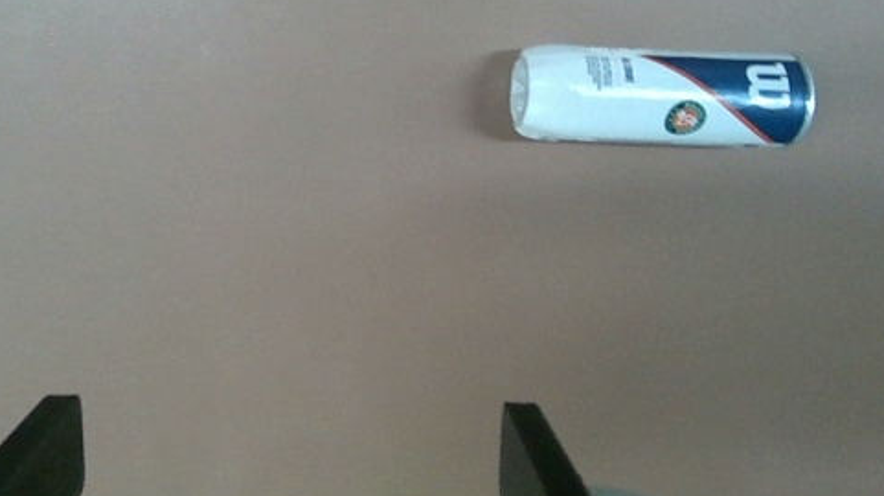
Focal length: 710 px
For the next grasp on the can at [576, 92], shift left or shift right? Right.
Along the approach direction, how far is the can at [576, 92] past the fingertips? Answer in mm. Roughly 378 mm.
